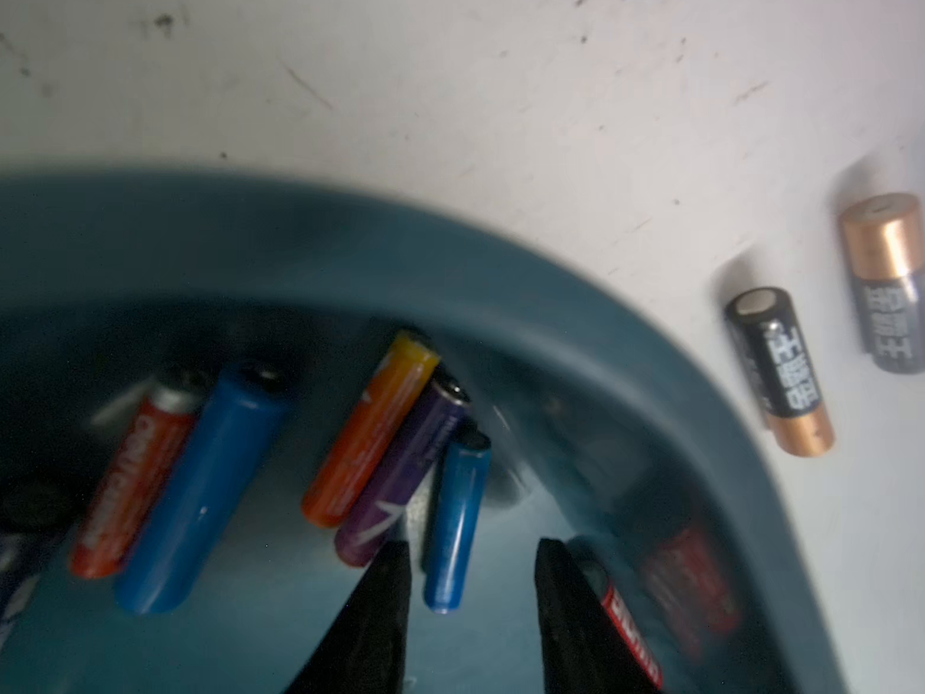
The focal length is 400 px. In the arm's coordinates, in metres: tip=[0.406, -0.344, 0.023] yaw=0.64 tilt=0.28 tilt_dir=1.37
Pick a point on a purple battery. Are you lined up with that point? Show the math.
Purple battery: pixel (400, 482)
Where the gripper would land: (476, 551)
Offset right in the image: about -0.017 m
Offset up in the image: about 0.022 m
Image right, in the arm's axes = (cos(yaw), sin(yaw)) = (cos(0.64), sin(0.64)) = (0.802, 0.597)
Image up, in the arm's axes = (-sin(yaw), cos(yaw)) = (-0.597, 0.802)
Move = offset right * image right + offset up * image up = -0.017 * (0.802, 0.597) + 0.022 * (-0.597, 0.802) = (-0.027, 0.007) m
Target = tip + move = (0.406, -0.344) + (-0.027, 0.007) = (0.379, -0.337) m
Distance to move = sqrt((-0.027)^2 + 0.007^2) = 0.028 m
Lined up (within 0.02 m)? 0.028 >= 0.02, so no
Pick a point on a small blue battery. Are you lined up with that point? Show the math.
Small blue battery: pixel (458, 525)
Where the gripper would land: (476, 551)
Offset right in the image: about -0.005 m
Offset up in the image: about 0.009 m
Image right, in the arm's axes = (cos(yaw), sin(yaw)) = (cos(0.64), sin(0.64)) = (0.802, 0.597)
Image up, in the arm's axes = (-sin(yaw), cos(yaw)) = (-0.597, 0.802)
Move = offset right * image right + offset up * image up = -0.005 * (0.802, 0.597) + 0.009 * (-0.597, 0.802) = (-0.009, 0.004) m
Target = tip + move = (0.406, -0.344) + (-0.009, 0.004) = (0.397, -0.340) m
Distance to move = sqrt((-0.009)^2 + 0.004^2) = 0.010 m
Lined up (within 0.02 m)? 0.010 < 0.02, so yes
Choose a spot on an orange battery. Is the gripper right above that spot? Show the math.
Orange battery: pixel (369, 439)
Where the gripper would land: (476, 551)
Offset right in the image: about -0.023 m
Offset up in the image: about 0.032 m
Image right, in the arm's axes = (cos(yaw), sin(yaw)) = (cos(0.64), sin(0.64)) = (0.802, 0.597)
Image up, in the arm's axes = (-sin(yaw), cos(yaw)) = (-0.597, 0.802)
Move = offset right * image right + offset up * image up = -0.023 * (0.802, 0.597) + 0.032 * (-0.597, 0.802) = (-0.038, 0.012) m
Target = tip + move = (0.406, -0.344) + (-0.038, 0.012) = (0.368, -0.332) m
Distance to move = sqrt((-0.038)^2 + 0.012^2) = 0.040 m
Lined up (within 0.02 m)? 0.040 >= 0.02, so no
